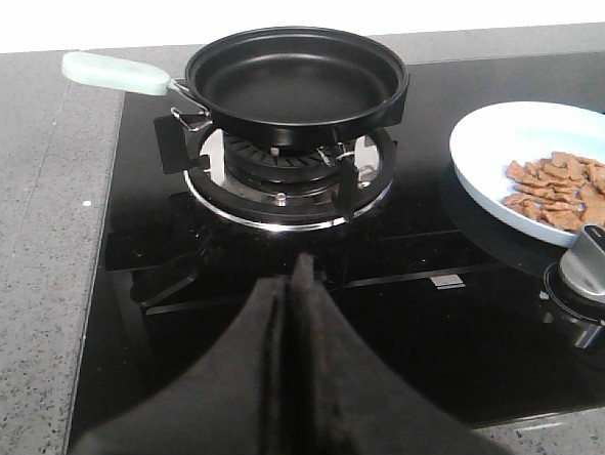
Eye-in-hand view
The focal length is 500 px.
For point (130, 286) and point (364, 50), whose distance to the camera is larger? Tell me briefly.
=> Point (364, 50), by depth.
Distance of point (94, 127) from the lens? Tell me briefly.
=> The depth is 47.1 cm.
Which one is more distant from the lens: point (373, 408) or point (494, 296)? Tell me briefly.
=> That's point (494, 296).
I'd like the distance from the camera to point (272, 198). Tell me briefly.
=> Estimated at 37.4 cm.
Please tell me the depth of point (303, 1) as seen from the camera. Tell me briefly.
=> Roughly 60.9 cm.
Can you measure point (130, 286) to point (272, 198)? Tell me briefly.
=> Looks like 11.7 cm.
